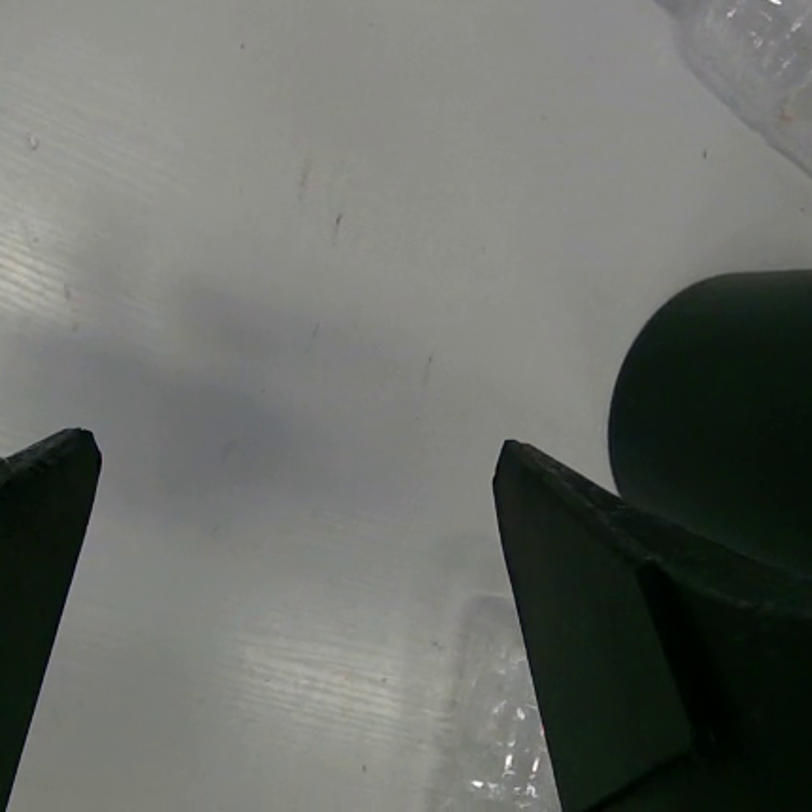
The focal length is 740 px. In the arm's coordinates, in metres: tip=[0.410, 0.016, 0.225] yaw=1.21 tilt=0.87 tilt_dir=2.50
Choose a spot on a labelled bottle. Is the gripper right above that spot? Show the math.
Labelled bottle: pixel (778, 36)
Spot straight below the gripper: (175, 375)
Error right in the picture: about 0.308 m
Error up in the picture: about 0.177 m
Picture right, in the arm's axes = (cos(yaw), sin(yaw)) = (cos(1.21), sin(1.21)) = (0.353, 0.936)
Picture up, in the arm's axes = (-sin(yaw), cos(yaw)) = (-0.936, 0.353)
Move = error right * picture right + error up * picture up = 0.308 * (0.353, 0.936) + 0.177 * (-0.936, 0.353) = (-0.057, 0.351) m
New position = tip + move = (0.410, 0.016) + (-0.057, 0.351) = (0.353, 0.367) m
Length of the move = sqrt((-0.057)^2 + 0.351^2) = 0.356 m
Lined up (within 0.02 m)? 0.356 >= 0.02, so no
